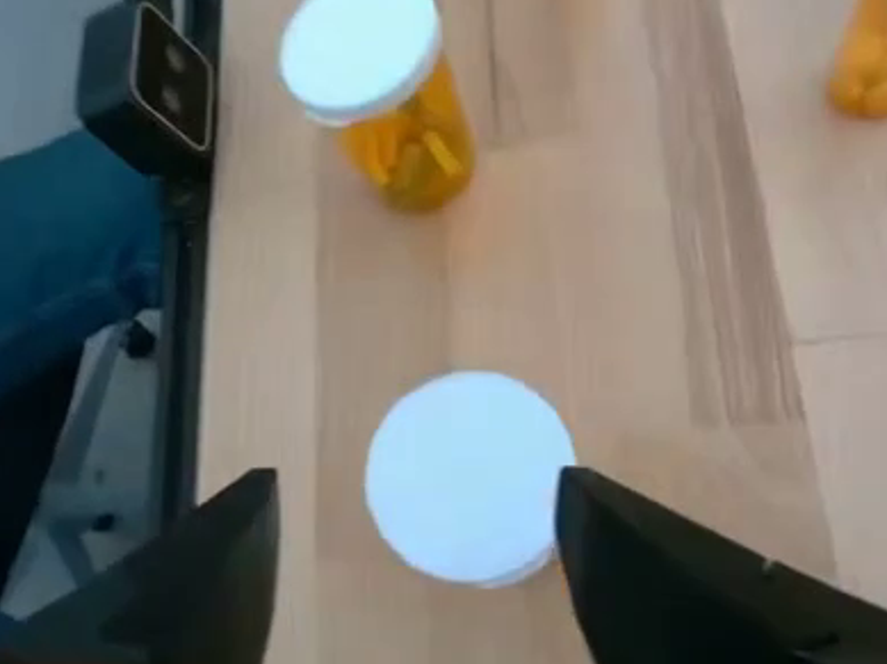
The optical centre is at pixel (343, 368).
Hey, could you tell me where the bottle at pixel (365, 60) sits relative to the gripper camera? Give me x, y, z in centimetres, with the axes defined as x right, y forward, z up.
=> (0.5, 19.5, 8.2)
